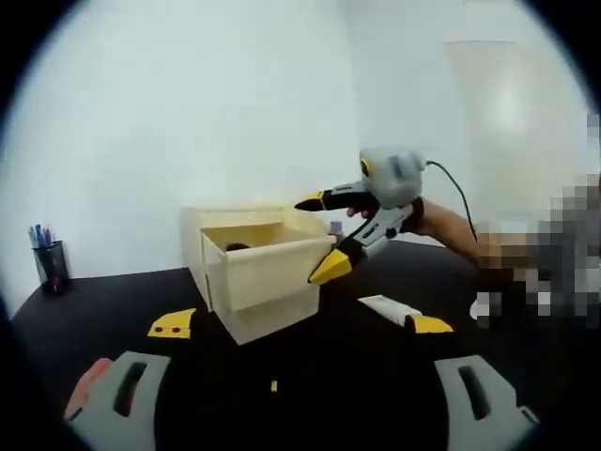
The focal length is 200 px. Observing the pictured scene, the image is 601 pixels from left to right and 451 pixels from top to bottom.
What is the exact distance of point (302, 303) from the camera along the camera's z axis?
230 millimetres

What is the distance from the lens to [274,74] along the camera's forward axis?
1.689 ft

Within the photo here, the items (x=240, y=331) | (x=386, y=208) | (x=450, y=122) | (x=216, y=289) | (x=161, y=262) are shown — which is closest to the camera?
(x=240, y=331)

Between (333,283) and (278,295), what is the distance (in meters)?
0.194

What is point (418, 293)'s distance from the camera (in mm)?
294

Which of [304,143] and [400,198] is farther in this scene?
[304,143]

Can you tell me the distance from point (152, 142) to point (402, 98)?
35.49 inches

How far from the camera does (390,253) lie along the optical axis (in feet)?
1.902

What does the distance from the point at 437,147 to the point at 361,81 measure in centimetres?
50.1

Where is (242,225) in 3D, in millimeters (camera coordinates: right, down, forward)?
(-86, -1, 268)

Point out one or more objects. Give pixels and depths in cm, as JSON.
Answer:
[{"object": "worktop", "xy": [376, 376], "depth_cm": 13.3}]

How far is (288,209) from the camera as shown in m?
0.480

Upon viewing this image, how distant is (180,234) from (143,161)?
0.659 ft

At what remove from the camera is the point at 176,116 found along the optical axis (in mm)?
356

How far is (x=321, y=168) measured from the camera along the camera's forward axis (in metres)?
0.687

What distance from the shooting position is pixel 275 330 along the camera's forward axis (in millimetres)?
212

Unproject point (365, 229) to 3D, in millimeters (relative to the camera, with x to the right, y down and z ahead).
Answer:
(70, 5, 222)

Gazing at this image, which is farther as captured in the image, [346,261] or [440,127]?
[440,127]
